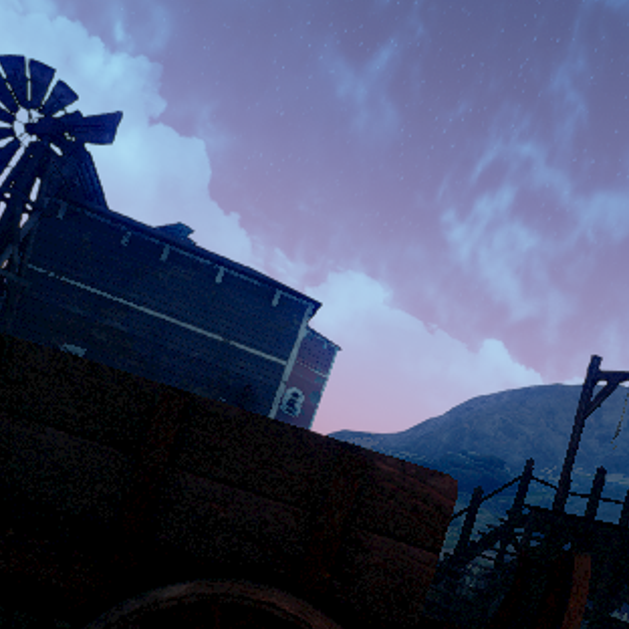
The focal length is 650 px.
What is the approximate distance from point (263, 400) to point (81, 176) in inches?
350

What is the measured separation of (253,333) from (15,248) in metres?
7.46

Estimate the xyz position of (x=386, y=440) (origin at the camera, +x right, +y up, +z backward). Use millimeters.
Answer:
(8735, -15764, -76855)

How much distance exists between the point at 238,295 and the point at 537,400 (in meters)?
63.4

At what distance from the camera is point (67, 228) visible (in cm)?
1983

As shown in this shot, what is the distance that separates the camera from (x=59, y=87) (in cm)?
1604

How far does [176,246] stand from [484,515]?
121 ft

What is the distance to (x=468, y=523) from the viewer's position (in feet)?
39.2

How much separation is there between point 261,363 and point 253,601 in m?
18.2

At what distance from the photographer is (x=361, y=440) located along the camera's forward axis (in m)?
76.1

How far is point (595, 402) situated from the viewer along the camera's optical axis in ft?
36.4

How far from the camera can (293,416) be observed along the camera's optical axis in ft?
131

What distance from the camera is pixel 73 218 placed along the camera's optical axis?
65.4ft

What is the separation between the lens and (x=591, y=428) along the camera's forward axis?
71211 millimetres

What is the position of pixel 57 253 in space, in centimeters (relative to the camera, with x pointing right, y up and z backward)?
(-710, 148, -1962)

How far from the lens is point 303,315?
20553mm

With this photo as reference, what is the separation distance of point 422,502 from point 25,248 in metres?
14.2

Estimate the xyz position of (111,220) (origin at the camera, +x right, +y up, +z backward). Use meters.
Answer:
(-5.66, 2.43, -19.88)
